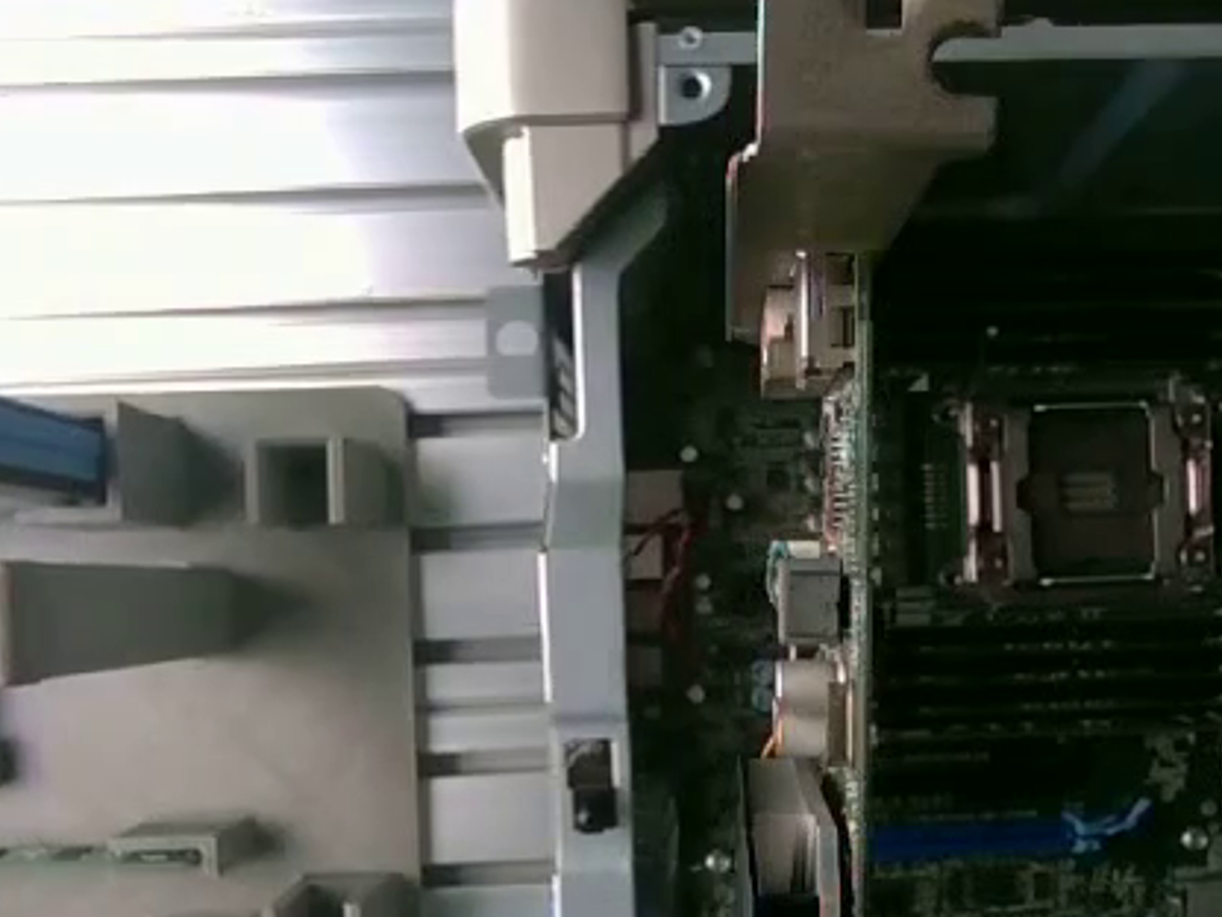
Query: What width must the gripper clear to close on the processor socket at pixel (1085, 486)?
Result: 8.3cm
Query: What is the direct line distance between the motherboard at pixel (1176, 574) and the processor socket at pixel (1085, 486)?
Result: 4.3cm
